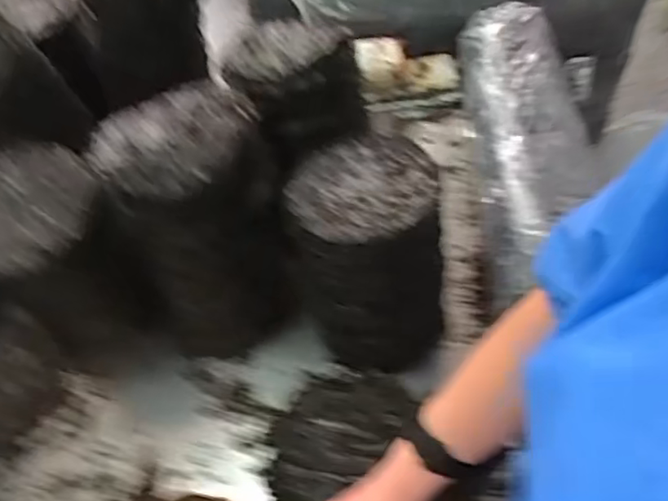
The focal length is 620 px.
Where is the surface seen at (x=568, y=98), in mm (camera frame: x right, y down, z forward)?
(433, -280, 1118)

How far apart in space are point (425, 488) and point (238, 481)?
0.429 meters

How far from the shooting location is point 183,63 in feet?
3.940

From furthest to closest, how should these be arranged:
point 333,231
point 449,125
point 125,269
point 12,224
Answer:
1. point 449,125
2. point 125,269
3. point 12,224
4. point 333,231

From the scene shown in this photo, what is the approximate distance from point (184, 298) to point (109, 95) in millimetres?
502

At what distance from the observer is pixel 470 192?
44.34 inches

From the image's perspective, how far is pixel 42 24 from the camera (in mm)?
1187

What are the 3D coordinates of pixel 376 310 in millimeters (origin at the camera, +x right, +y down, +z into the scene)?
(56, 78, 810)

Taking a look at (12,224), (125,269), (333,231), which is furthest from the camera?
(125,269)

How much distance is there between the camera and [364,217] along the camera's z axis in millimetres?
752

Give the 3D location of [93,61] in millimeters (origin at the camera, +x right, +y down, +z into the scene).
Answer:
(-423, -333, 1121)

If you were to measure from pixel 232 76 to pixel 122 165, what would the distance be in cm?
24.4

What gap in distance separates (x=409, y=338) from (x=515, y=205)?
270 millimetres

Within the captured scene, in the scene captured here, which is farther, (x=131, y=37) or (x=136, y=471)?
(x=131, y=37)

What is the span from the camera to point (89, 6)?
103.8cm

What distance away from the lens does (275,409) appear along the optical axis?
3.026 ft

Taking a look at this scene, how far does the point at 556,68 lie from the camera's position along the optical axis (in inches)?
44.74

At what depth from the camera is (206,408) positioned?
0.927 metres

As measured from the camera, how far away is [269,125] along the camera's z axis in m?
0.905

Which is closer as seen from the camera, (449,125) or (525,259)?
(525,259)

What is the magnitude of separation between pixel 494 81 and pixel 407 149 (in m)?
0.391

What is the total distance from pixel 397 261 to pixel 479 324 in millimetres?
261

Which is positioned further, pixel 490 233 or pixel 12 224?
pixel 490 233
